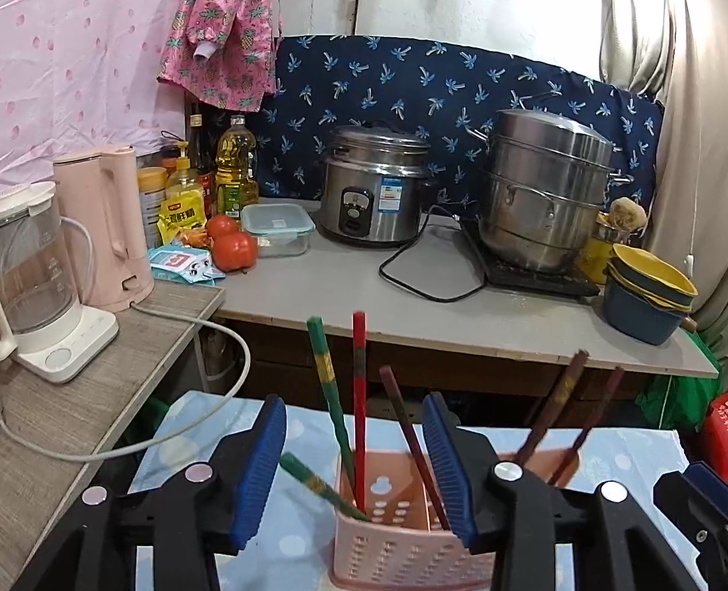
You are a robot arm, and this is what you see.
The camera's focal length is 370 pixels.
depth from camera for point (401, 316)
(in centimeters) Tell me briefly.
I'd estimate 60.9 cm.
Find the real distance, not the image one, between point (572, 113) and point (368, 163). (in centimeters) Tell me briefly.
Best guess: 66.3 cm.
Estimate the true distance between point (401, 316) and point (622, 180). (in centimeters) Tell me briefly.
83.3 cm or so.
